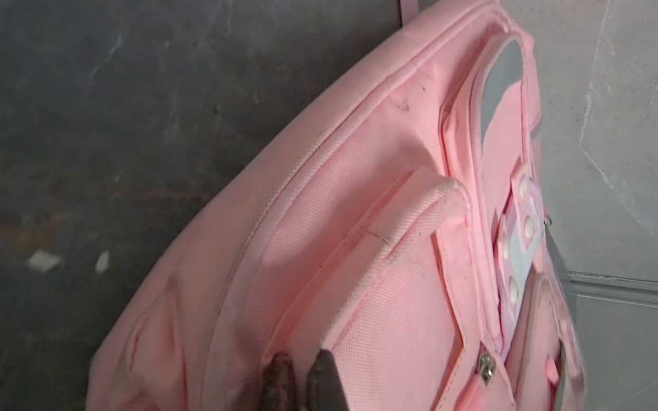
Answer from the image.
Measured from the camera, point x=640, y=7 is 11in away.
The estimated depth of point x=306, y=193 from the camera is 4in.
The distance from the camera to point x=253, y=94 is 6in.
Measured from the camera, point x=203, y=96 is 5in away.
The scene depth at point x=221, y=106 is 5in.
Seen from the camera, of point x=340, y=208 and point x=508, y=357 the further one is point x=508, y=357.
As the crow flies, point x=640, y=7 to point x=306, y=193 is 13in.
